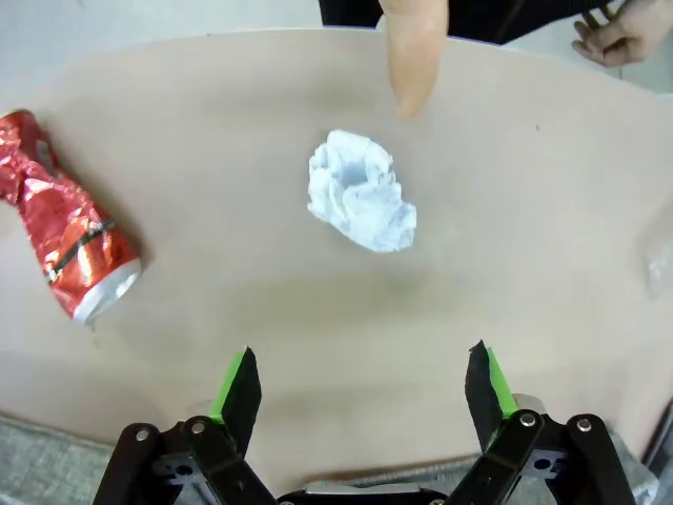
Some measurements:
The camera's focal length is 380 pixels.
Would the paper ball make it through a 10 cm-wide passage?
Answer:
Yes.
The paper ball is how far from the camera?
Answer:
17.3 cm.
